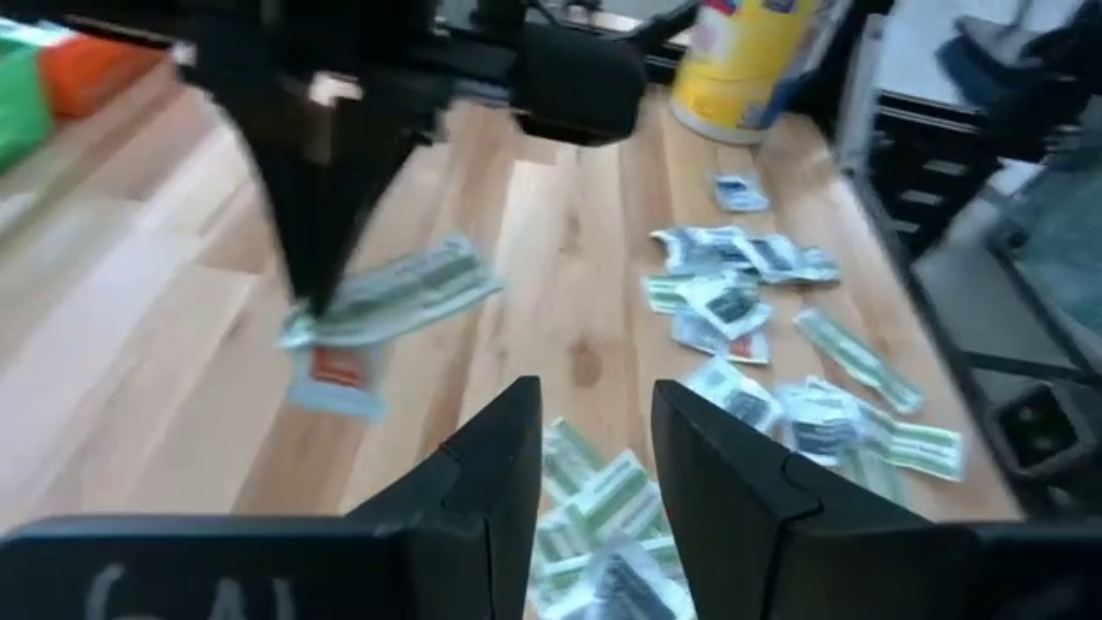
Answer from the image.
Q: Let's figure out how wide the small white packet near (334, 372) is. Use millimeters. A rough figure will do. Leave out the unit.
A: 27
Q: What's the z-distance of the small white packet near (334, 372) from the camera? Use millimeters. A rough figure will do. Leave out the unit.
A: 180
